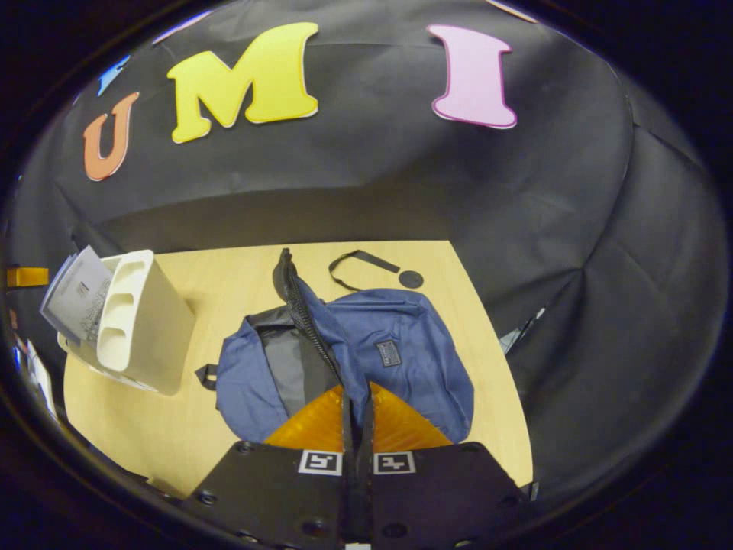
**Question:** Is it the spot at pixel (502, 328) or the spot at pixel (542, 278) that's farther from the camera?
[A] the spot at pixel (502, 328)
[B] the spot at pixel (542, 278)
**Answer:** A

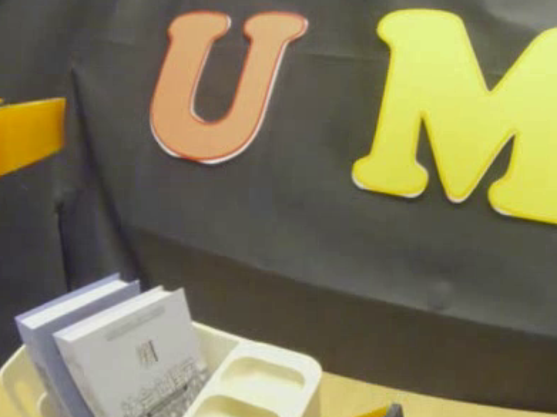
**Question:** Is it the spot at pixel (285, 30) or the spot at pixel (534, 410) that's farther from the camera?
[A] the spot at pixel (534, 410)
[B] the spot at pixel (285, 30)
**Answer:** B

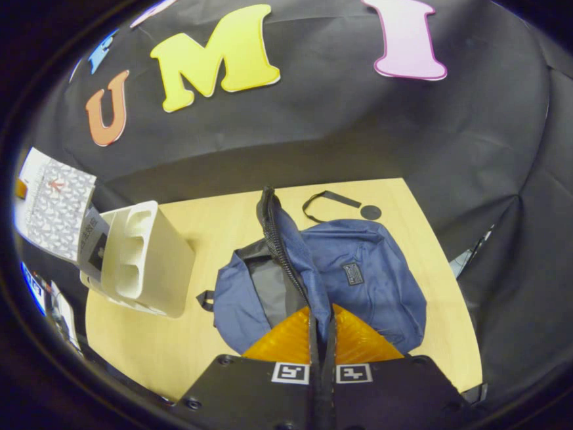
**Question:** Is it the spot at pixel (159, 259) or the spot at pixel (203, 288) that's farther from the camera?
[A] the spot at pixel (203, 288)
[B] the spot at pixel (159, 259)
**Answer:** A

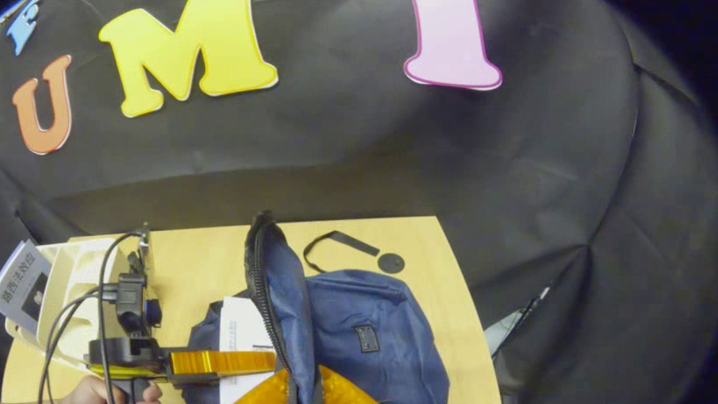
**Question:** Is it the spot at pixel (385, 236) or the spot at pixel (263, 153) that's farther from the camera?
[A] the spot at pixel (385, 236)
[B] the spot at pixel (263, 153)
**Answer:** A

